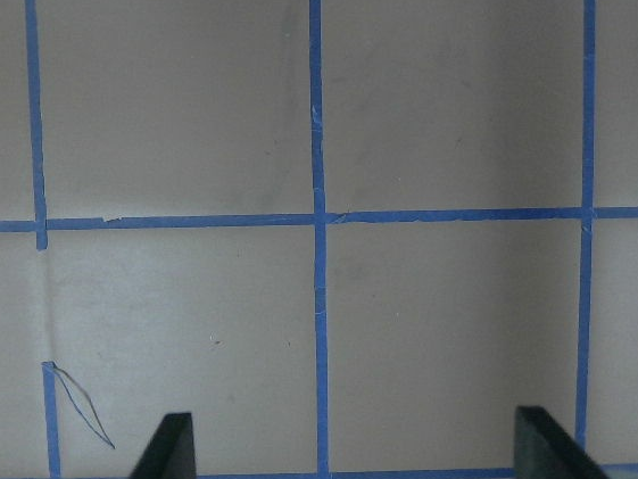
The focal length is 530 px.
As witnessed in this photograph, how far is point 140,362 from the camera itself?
18.81 inches

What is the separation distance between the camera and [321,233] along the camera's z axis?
0.471 meters

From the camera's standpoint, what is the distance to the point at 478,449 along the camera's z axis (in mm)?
494

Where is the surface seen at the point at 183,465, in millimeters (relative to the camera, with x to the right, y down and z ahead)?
(-34, 58, 135)

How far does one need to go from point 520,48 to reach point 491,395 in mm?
311

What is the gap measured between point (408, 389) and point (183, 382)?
20.5 centimetres

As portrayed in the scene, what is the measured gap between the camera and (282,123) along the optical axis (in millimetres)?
460

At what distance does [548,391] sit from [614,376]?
0.062 m

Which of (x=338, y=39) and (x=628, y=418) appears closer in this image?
(x=338, y=39)

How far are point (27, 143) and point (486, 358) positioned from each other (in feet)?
1.477

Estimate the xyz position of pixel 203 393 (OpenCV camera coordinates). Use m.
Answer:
(-0.105, 0.140, 0.482)

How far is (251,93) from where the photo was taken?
45.7 cm

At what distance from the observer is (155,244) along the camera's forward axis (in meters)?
0.468

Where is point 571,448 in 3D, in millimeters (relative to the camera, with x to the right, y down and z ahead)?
(57, 48, 121)

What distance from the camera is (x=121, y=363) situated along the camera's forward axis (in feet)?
1.566

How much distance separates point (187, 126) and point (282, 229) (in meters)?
0.122

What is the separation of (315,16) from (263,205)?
0.553 feet

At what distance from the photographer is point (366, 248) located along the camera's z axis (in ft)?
1.551

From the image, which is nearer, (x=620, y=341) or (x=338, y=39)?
(x=338, y=39)

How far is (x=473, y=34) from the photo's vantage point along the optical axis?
1.498 feet
